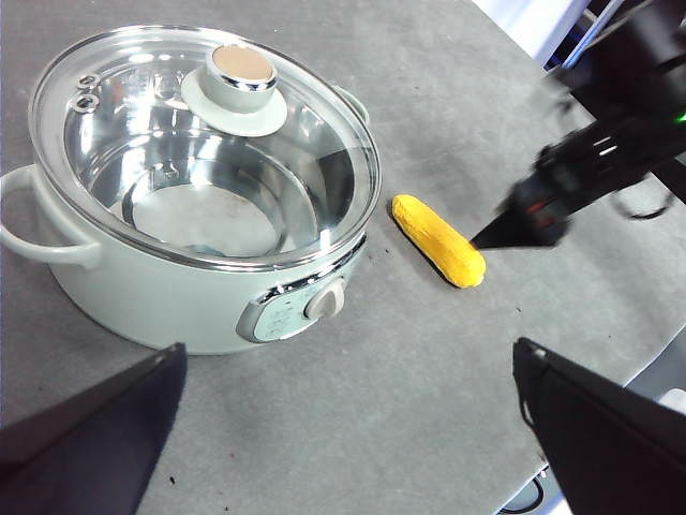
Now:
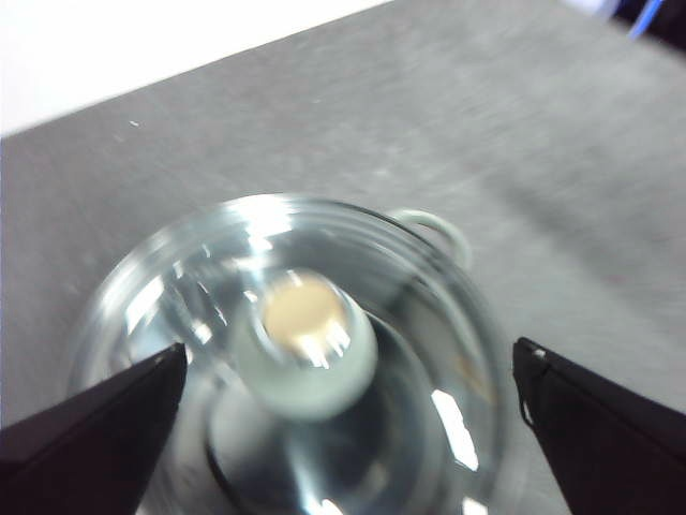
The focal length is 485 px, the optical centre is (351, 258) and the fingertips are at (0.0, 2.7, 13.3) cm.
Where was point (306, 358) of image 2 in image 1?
[234, 80]
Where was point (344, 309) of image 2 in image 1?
[271, 76]
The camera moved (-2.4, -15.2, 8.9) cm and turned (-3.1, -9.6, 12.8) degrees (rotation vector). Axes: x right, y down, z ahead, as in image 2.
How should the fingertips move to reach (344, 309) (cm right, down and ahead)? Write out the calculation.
Same point in image 1: (271, 76)
Lens distortion: small
With the camera's turn undone = (271, 76) rotated by (3.1, 9.6, -12.8) degrees = (310, 63)
Disparity in y = 63 - 309 = -246 px
Pixels from centre = 63 - 258 = -195 px
Depth = (focal length * move down - pixels from centre * move ahead) / disparity = (485 * (-15.2) - (-195) * 8.9) / (-246) = (-7372 - (-1735.5)) / (-246) = -5636.5 / (-246) = 22.9 cm
Right of the camera = (x - centre x) * depth / focal length = (344 - 351) * 22.9 / 485 = -0.3 cm
Down from the camera = (y - centre y) * depth / focal length = (309 - 258) * 22.9 / 485 = 2.4 cm
From the fingertips = (right, down, depth) - fingertips = (-0.3, 2.4, 22.9) - (0.0, 2.7, 13.3) = (-0.3, -0.3, 9.6) cm
Between the fingers? no
